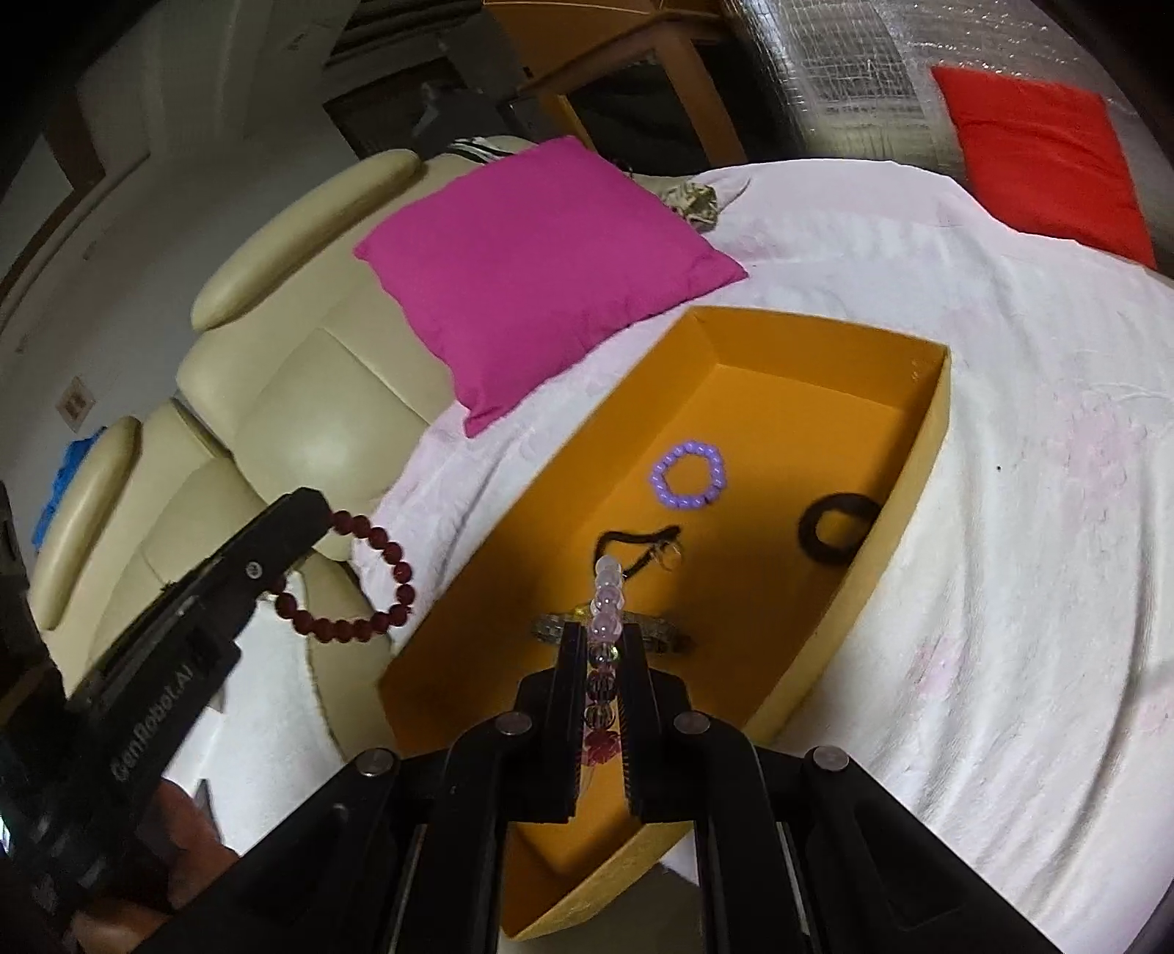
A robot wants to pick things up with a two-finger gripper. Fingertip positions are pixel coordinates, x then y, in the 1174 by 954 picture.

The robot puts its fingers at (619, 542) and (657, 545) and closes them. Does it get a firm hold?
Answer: No

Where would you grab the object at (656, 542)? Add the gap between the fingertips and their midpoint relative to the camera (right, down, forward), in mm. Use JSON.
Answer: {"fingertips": [[635, 562], [641, 525]], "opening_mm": 27, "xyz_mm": [27, 16, 282]}

